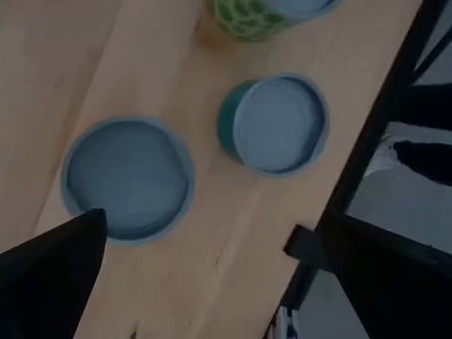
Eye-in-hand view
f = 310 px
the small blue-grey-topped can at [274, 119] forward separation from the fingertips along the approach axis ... 10 centimeters
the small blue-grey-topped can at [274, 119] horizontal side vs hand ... right
